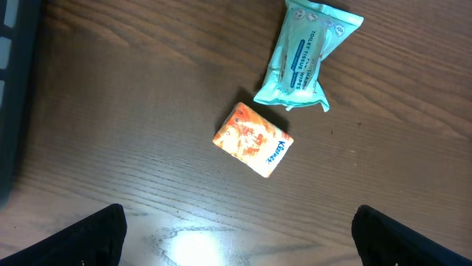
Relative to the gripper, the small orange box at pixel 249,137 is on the right.
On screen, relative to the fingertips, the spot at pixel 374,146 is higher.
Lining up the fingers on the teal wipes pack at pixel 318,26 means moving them 0.082 m right and 0.064 m up.
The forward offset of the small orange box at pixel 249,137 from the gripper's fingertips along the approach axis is 0.157 m.
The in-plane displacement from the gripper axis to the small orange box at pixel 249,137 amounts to 0.013 m right and 0.044 m down.
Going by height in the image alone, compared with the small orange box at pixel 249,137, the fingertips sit lower.
